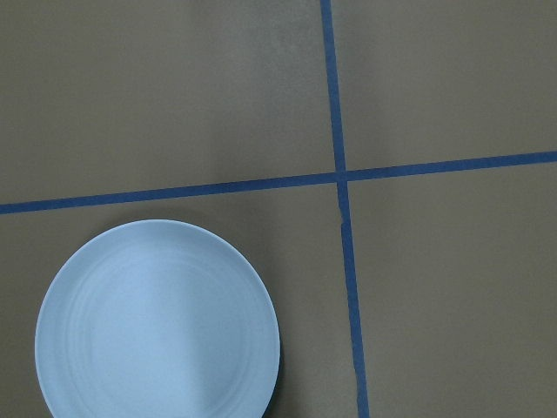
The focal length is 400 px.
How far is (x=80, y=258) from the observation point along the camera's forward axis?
0.385 meters

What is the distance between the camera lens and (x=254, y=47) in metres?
0.410

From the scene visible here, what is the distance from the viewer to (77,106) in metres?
0.421

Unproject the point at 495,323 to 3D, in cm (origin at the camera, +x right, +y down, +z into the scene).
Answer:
(19.9, 10.7, 37.0)

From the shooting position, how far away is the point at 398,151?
1.278ft

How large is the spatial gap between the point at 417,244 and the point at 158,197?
0.847ft

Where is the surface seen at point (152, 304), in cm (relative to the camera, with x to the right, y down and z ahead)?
(-12.5, 9.5, 39.7)

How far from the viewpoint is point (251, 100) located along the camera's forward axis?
1.331 ft

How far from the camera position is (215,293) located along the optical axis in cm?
39.1

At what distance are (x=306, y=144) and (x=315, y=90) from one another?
5.6cm

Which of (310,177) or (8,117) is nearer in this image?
(310,177)

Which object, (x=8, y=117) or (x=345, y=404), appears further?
(x=8, y=117)

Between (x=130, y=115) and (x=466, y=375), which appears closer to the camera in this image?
(x=466, y=375)

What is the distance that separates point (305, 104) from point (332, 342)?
0.232 metres

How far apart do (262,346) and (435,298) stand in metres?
0.168

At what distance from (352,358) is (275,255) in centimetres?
12.0

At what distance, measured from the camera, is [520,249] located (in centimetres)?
37.3

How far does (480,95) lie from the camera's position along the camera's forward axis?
1.270 ft

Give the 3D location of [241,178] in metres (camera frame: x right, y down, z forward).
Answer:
(-0.038, -0.030, 0.401)

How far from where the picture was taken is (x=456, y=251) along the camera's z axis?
37.8 centimetres

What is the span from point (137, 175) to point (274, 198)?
0.143 m
